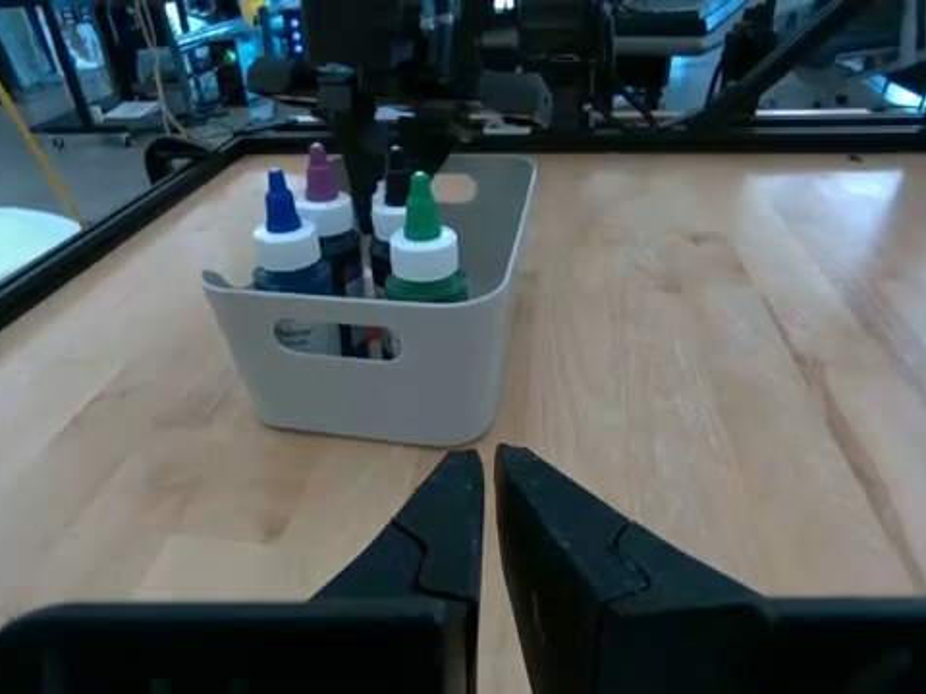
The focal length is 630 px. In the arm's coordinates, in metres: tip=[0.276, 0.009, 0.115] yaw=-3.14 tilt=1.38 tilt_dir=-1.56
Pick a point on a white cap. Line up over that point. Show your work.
White cap: at (425, 259)
Where the gripper would land: below the image
Gap right in the image ≈ -0.011 m
Gap up in the image ≈ 0.143 m
Image right, in the arm's axes = (cos(yaw), sin(yaw)) = (cos(-3.14), sin(-3.14)) = (-1.000, -0.002)
Image up, in the arm's axes = (-sin(yaw), cos(yaw)) = (0.002, -1.000)
Move = gap right × image right + gap up × image up = -0.011 × (-1.000, -0.002) + 0.143 × (0.002, -1.000) = (0.011, -0.143) m
New position = tip + move = (0.276, 0.009) + (0.011, -0.143) = (0.287, -0.134) m
Length of the move = √(0.011² + (-0.143)²) = 0.143 m
Already lined up (within 0.02 m)? 0.143 ≥ 0.02, so no
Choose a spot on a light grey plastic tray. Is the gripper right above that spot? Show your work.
Light grey plastic tray: at (421, 398)
Where the gripper would land: below the image
Gap right in the image ≈ -0.015 m
Gap up in the image ≈ 0.140 m
Image right, in the arm's axes = (cos(yaw), sin(yaw)) = (cos(-3.14), sin(-3.14)) = (-1.000, -0.002)
Image up, in the arm's axes = (-sin(yaw), cos(yaw)) = (0.002, -1.000)
Move = gap right × image right + gap up × image up = -0.015 × (-1.000, -0.002) + 0.140 × (0.002, -1.000) = (0.015, -0.140) m
New position = tip + move = (0.276, 0.009) + (0.015, -0.140) = (0.291, -0.131) m
Length of the move = √(0.015² + (-0.140)²) = 0.141 m
Lined up (within 0.02 m)? 0.141 ≥ 0.02, so no
